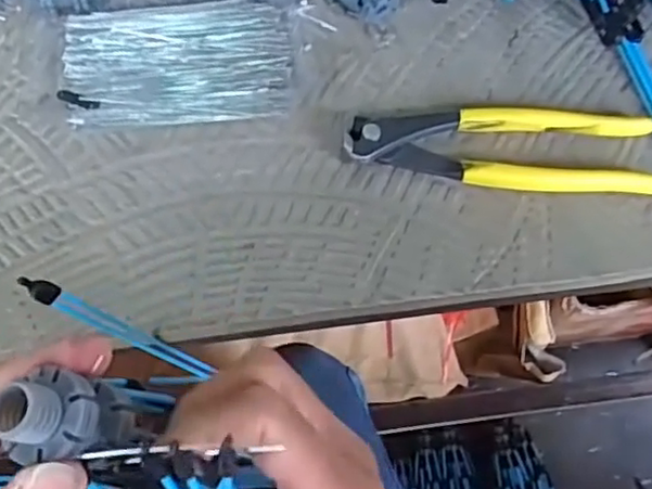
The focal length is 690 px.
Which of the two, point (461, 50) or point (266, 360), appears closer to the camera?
point (266, 360)

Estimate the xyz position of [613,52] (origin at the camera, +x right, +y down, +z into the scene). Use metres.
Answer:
(0.166, -0.111, 0.403)

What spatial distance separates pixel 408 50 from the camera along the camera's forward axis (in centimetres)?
39.8

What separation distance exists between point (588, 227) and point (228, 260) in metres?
0.184

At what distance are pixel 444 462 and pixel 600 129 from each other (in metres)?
0.669

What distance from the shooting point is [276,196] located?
0.356m

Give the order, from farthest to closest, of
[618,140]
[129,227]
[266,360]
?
[618,140], [129,227], [266,360]

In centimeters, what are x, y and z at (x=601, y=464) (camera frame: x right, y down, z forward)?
(40.1, 32.1, 102.6)

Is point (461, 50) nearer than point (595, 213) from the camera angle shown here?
No

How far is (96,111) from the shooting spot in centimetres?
36.7

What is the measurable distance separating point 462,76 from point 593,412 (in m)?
0.805

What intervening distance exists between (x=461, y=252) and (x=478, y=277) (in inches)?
0.60

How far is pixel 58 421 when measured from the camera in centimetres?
17.0

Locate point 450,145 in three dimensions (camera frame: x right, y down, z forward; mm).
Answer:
(67, -53, 376)

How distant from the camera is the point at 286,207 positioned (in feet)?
1.163

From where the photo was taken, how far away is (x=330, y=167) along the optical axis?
1.195 ft

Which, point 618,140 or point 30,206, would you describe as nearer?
point 30,206

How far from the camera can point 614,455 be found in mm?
1024

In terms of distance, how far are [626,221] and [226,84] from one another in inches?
8.90

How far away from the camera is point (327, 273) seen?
342 mm

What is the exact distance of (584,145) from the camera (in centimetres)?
37.8

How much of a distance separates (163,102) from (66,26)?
7.2cm

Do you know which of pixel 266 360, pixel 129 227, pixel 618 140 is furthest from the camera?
pixel 618 140
